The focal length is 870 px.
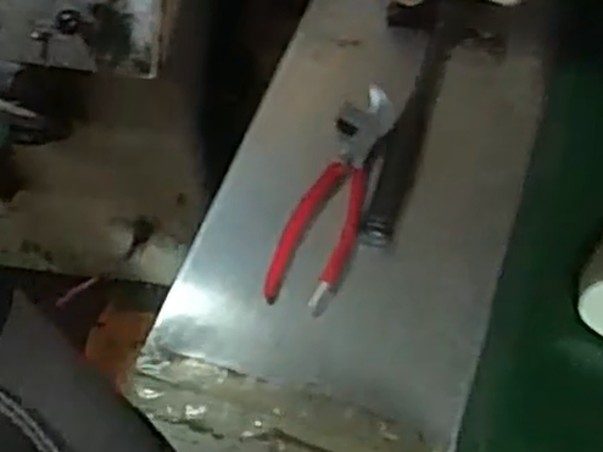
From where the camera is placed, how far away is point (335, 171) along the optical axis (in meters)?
0.673

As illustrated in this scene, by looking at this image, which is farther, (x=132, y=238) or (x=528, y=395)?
(x=132, y=238)

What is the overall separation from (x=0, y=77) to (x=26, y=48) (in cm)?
3.7

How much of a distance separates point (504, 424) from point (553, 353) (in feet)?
0.211

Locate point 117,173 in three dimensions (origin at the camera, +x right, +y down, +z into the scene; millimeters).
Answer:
(-228, -65, 1088)

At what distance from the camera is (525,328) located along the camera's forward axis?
0.661 meters

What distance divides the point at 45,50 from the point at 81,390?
2.053ft

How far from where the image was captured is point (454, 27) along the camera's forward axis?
0.745 metres

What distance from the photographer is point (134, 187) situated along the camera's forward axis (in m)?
1.114

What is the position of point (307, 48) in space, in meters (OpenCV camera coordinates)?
(0.005, -0.154, 0.753)

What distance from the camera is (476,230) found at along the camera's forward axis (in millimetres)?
654

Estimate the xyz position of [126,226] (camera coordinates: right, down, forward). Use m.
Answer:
(-0.247, 0.000, 1.234)

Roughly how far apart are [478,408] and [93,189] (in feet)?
2.209

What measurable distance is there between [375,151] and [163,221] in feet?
1.840

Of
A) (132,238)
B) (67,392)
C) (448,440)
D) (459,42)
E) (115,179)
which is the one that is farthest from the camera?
(132,238)

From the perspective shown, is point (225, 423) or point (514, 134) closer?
point (225, 423)

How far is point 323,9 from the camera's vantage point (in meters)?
0.778

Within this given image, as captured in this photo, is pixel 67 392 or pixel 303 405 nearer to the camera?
pixel 67 392

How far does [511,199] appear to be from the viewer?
2.203ft

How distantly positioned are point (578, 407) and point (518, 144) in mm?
211

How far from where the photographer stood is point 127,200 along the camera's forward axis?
45.19 inches

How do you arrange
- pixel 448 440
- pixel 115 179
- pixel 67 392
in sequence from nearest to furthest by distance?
pixel 67 392 → pixel 448 440 → pixel 115 179

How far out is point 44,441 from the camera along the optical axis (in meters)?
0.237
